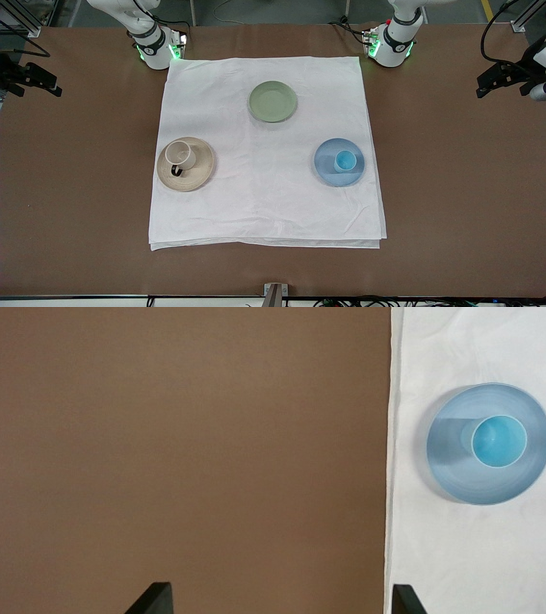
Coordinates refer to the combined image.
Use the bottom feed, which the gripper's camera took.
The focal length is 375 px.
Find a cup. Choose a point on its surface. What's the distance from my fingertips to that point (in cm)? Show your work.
Where the fingertips would meet: pixel (282, 605), depth ≈ 16.4 cm
Cup: pixel (499, 441), depth ≈ 57.8 cm
Ahead = object depth - fingertip depth = 57.8 - 16.4 = 41.4 cm
Right of the fingertips ≈ 31.2 cm
Down from the fingertips ≈ -9.9 cm
Distance = √(ahead² + right² + down²) = √(41.4² + 31.2² + (-9.9)²) = 52.8 cm
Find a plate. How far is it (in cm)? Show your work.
Pixel: (451, 461)
Edges: (488, 383), (488, 504)
Size in pixels = 504 - 383 = 121 px
Actual size ≈ 19.8 cm
Depth = focal length · actual size / size in pixels = 375 · 19.8 / 121 = 61.4 cm
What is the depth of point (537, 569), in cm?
64.6
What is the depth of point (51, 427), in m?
0.66
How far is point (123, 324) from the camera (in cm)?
62.1
